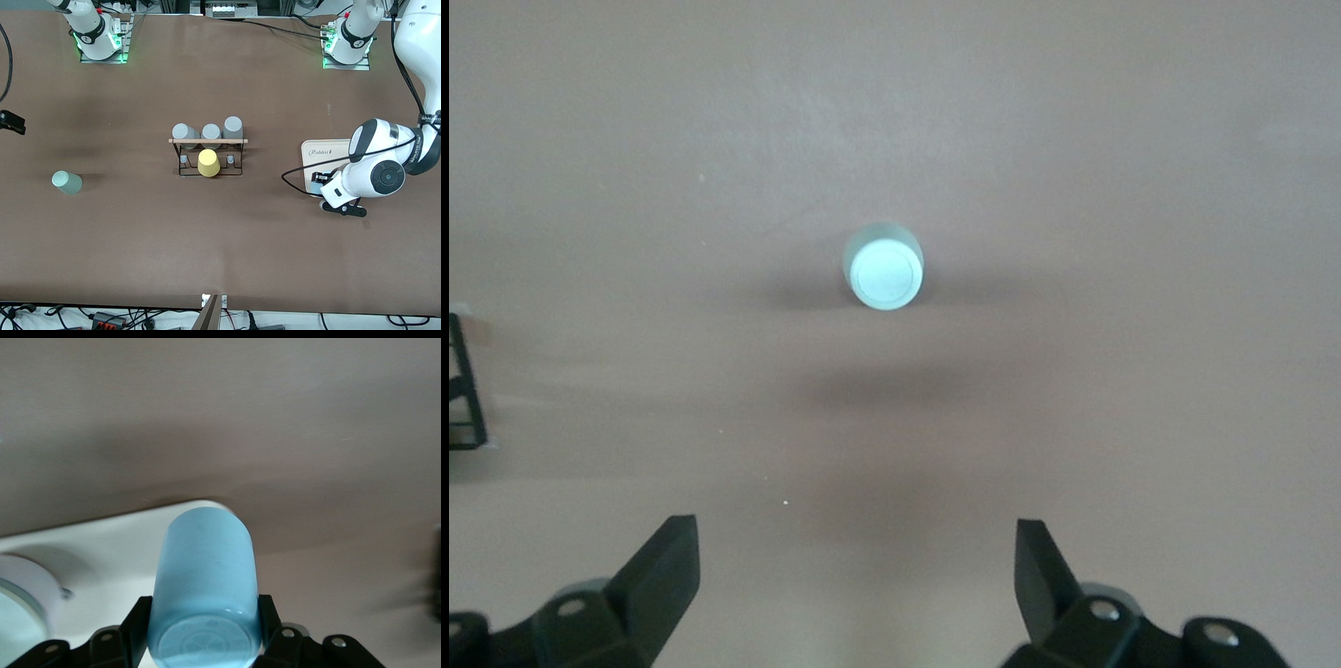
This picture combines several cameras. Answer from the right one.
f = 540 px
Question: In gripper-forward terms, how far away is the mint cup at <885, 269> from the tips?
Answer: 26.5cm

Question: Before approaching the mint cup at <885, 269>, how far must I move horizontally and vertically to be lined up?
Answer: 0.2cm to the right, 8.1cm up

